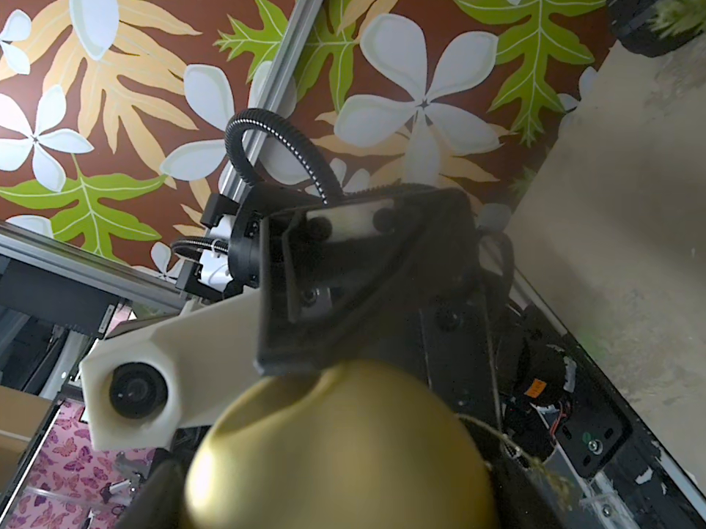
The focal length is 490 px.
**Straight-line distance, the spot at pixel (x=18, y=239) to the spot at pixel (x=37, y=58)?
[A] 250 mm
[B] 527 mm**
A

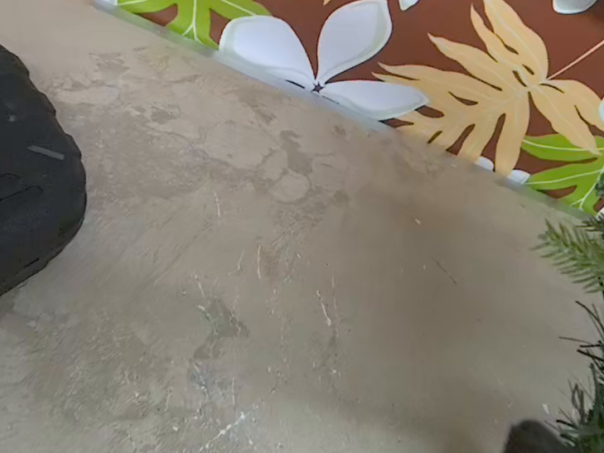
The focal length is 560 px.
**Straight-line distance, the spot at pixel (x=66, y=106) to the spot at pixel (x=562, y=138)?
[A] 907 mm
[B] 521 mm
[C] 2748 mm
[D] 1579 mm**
B

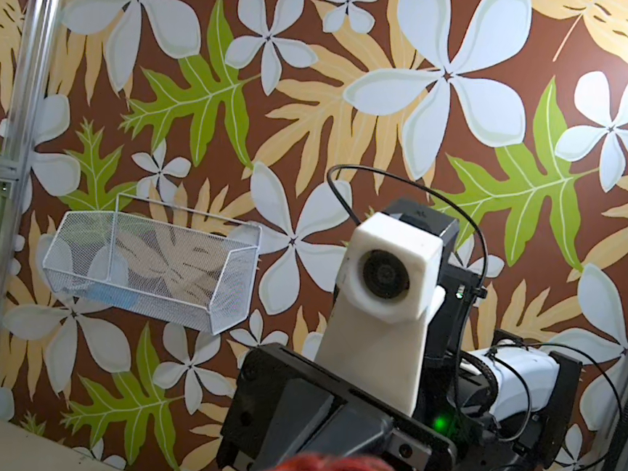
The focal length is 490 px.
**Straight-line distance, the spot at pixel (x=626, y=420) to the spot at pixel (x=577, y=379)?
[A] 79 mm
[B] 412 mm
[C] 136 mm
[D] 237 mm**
D

